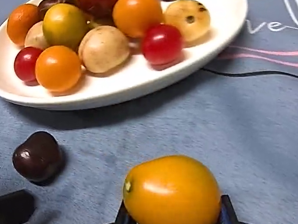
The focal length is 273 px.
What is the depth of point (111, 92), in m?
0.150
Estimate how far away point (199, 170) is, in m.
0.104
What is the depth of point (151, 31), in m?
0.186
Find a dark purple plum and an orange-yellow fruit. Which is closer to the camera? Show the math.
Dark purple plum: pixel (36, 156), depth ~ 14.4 cm
Orange-yellow fruit: pixel (172, 197), depth ~ 9.5 cm
Depths: 9.5 < 14.4
Answer: orange-yellow fruit
